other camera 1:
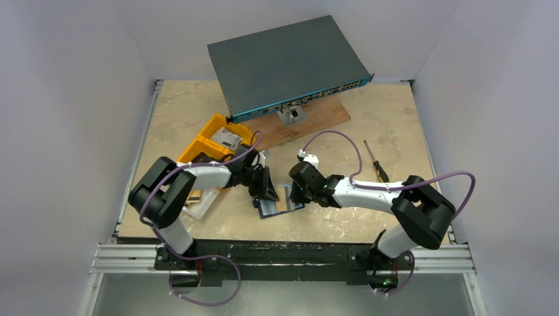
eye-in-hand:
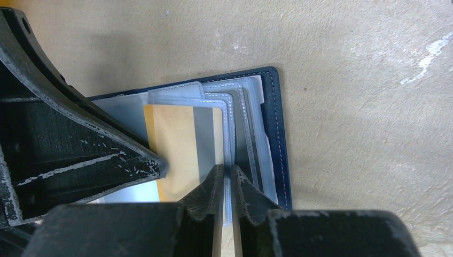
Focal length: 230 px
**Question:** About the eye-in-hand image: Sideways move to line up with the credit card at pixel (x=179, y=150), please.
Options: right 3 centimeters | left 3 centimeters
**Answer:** left 3 centimeters

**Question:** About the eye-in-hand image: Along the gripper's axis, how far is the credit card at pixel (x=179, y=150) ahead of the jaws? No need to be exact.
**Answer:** 2 centimeters

